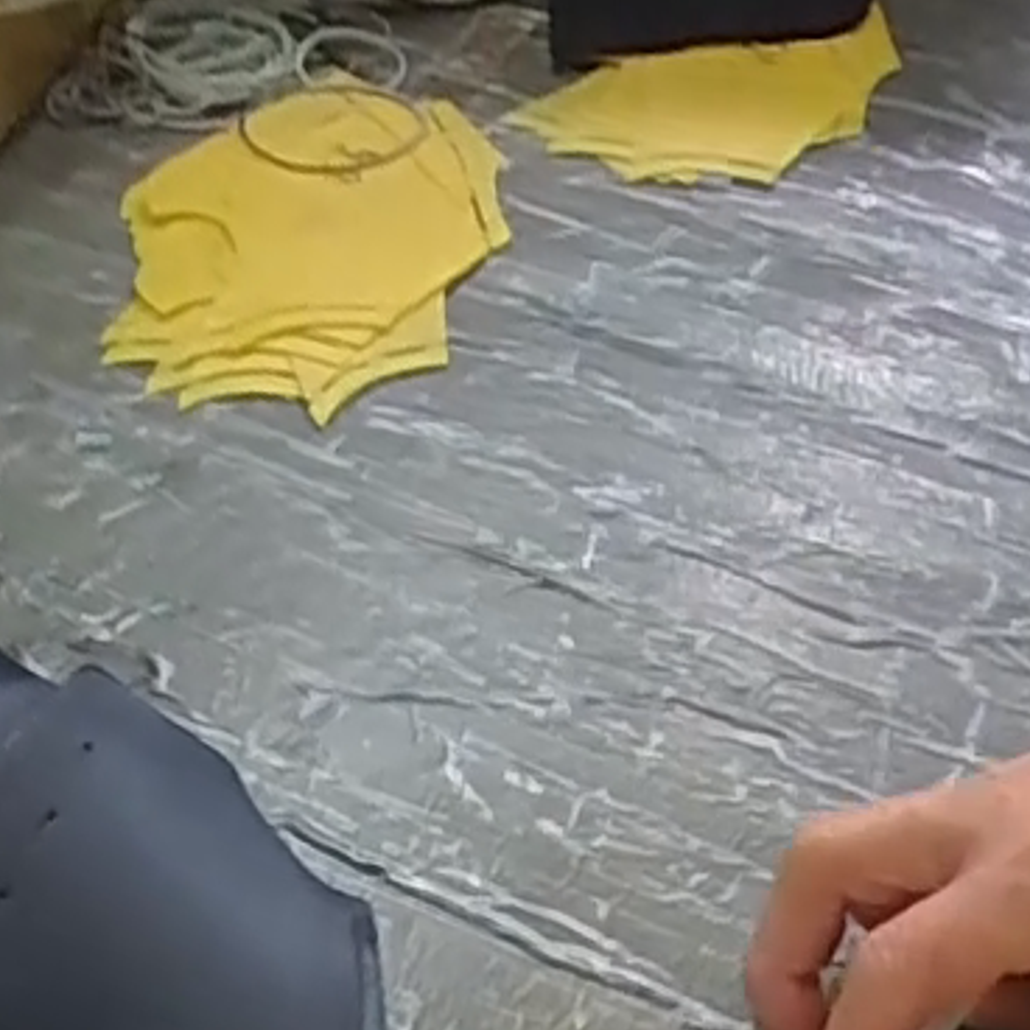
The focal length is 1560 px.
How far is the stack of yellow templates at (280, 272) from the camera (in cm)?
51.5
